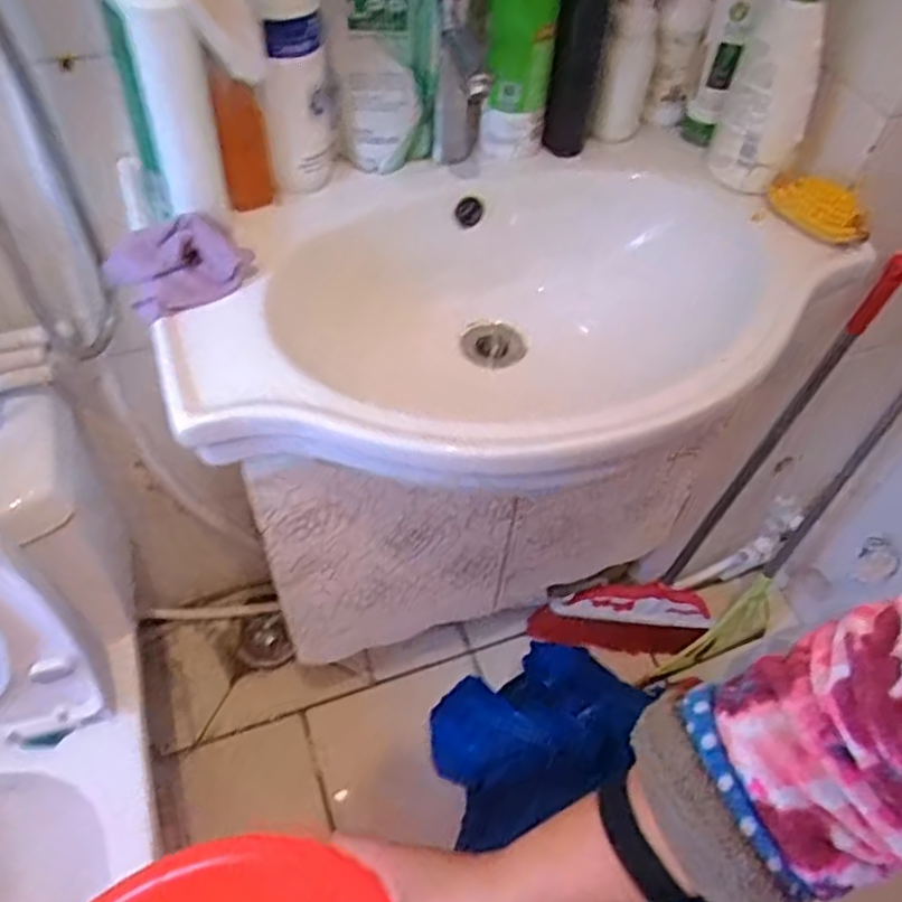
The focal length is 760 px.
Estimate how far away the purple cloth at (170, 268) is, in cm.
61.4
